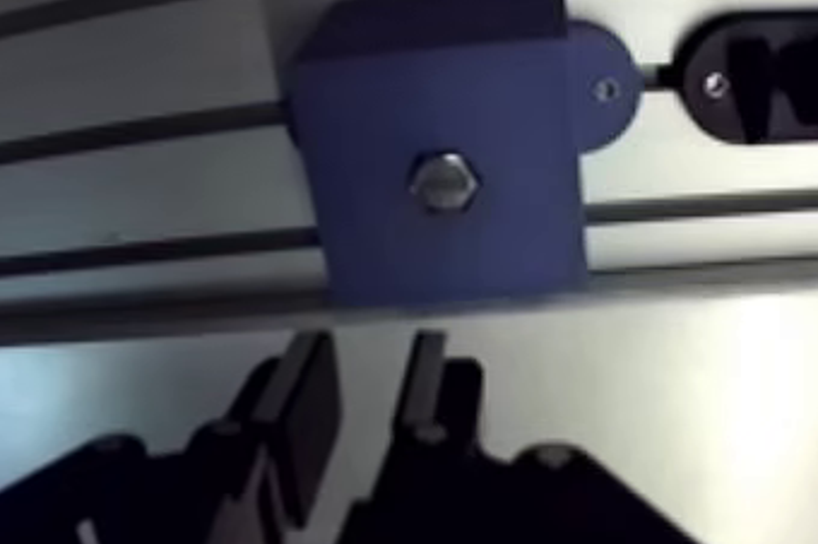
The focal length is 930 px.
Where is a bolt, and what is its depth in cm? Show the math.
Location: (443, 184)
Opposite edges: (421, 158), (468, 206)
Size in the image = sqrt((468 - 421)**2 + (206 - 158)**2) = 67 px
Real size ~ 1.9 cm
Distance = focal length * real size / size in the image = 930 * 1.9 / 67 = 26.4 cm
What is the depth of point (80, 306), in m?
0.35
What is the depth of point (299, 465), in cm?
14.5
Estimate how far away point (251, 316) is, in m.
0.34
